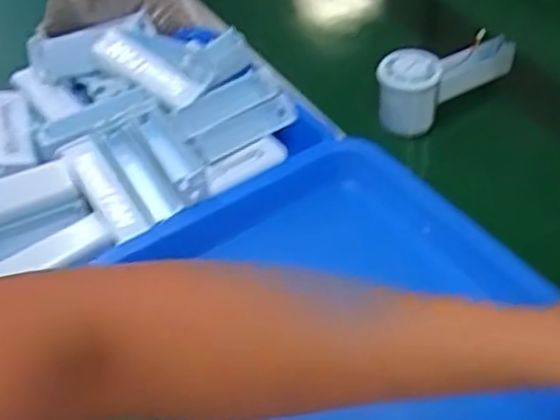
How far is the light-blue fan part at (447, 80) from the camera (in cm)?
64.4
